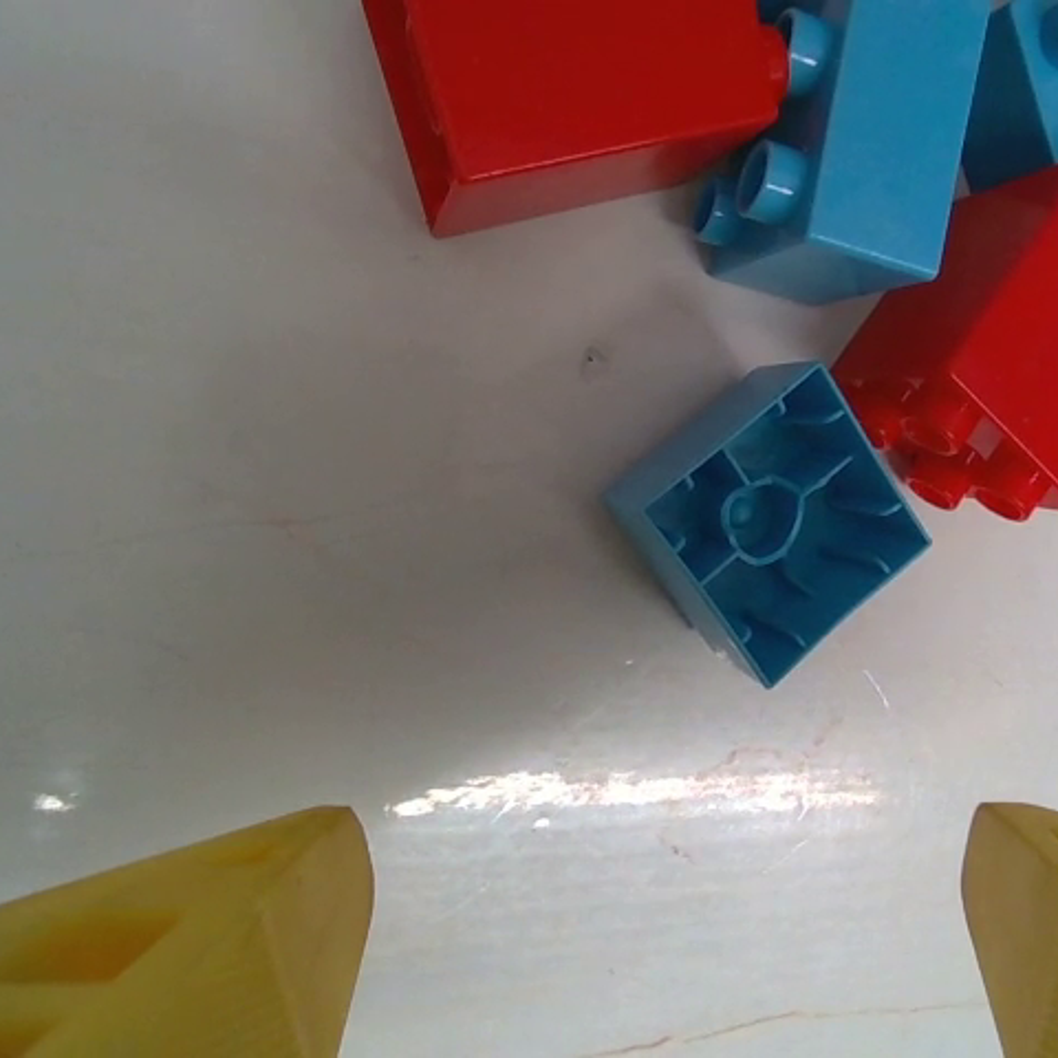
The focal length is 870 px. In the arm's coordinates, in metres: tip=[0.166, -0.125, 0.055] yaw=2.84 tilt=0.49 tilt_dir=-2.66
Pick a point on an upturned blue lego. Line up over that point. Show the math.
Upturned blue lego: at (768, 519)
Going straight down, the gripper lands at: (567, 729)
Gap right in the picture ≈ 0.028 m
Gap up in the picture ≈ 0.033 m
Picture right, in the arm's axes = (cos(yaw), sin(yaw)) = (cos(2.84), sin(2.84)) = (-0.955, 0.297)
Picture up, in the arm's axes = (-sin(yaw), cos(yaw)) = (-0.297, -0.955)
Move = gap right · picture right + gap up · picture up = 0.028 · (-0.955, 0.297) + 0.033 · (-0.297, -0.955) = (-0.037, -0.023) m
New position = tip + move = (0.166, -0.125) + (-0.037, -0.023) = (0.129, -0.148) m
Length of the move = √((-0.037)² + (-0.023)²) = 0.044 m
Already lined up (within 0.02 m)? 0.044 ≥ 0.02, so no
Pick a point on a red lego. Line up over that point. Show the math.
Red lego: at (1037, 331)
Going straight down, the gripper lands at: (567, 729)
Gap right in the picture ≈ 0.057 m
Gap up in the picture ≈ 0.057 m
Picture right, in the arm's axes = (cos(yaw), sin(yaw)) = (cos(2.84), sin(2.84)) = (-0.955, 0.297)
Picture up, in the arm's axes = (-sin(yaw), cos(yaw)) = (-0.297, -0.955)
Move = gap right · picture right + gap up · picture up = 0.057 · (-0.955, 0.297) + 0.057 · (-0.297, -0.955) = (-0.071, -0.038) m
New position = tip + move = (0.166, -0.125) + (-0.071, -0.038) = (0.095, -0.163) m
Length of the move = √((-0.071)² + (-0.038)²) = 0.081 m
Already lined up (within 0.02 m)? 0.081 ≥ 0.02, so no
